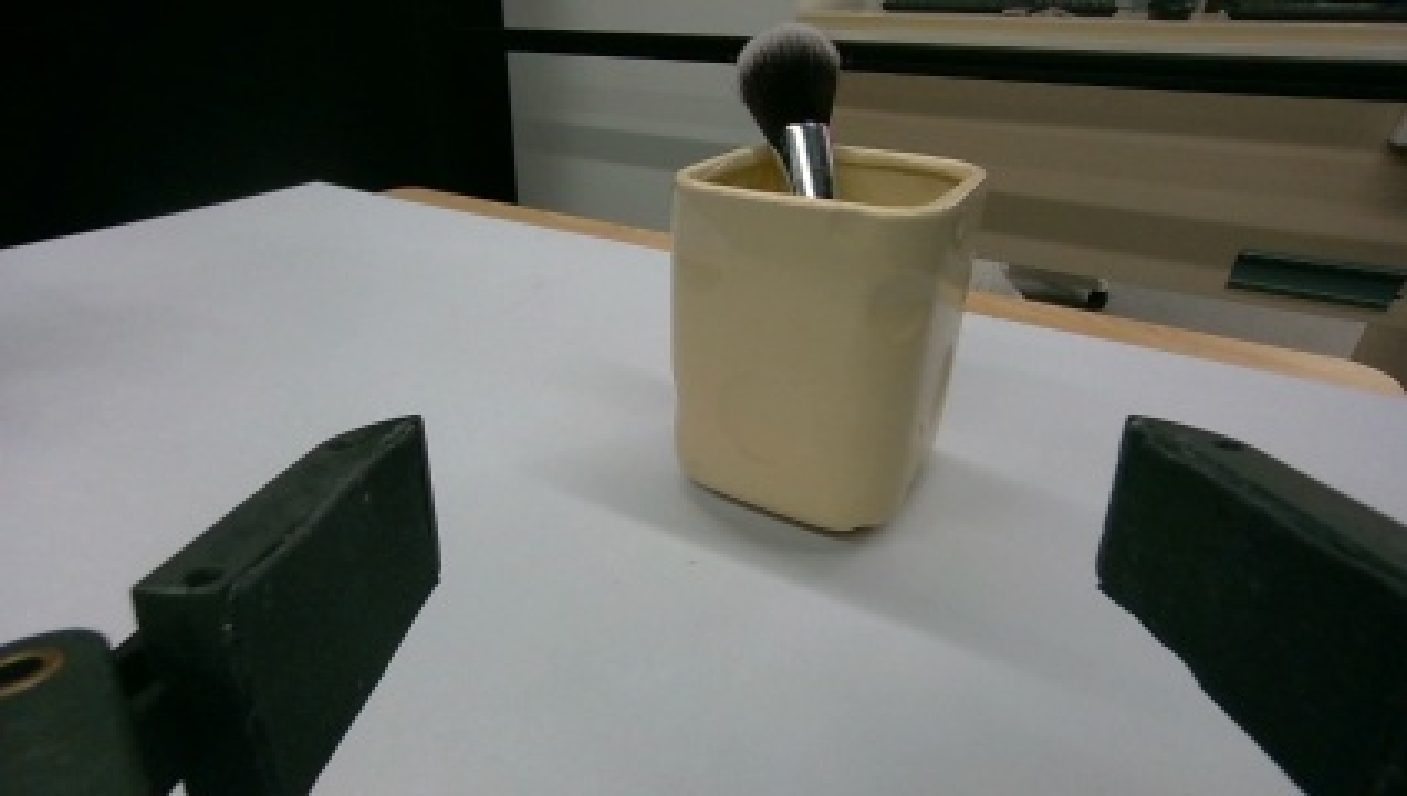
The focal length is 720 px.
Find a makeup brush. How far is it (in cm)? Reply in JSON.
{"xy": [788, 58], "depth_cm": 23.7}
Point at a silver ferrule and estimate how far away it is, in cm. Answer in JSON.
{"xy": [808, 157], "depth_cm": 23.9}
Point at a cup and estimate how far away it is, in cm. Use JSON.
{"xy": [817, 280], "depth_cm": 19.3}
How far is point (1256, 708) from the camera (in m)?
0.062
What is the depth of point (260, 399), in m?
0.314
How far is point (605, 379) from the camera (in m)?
0.332
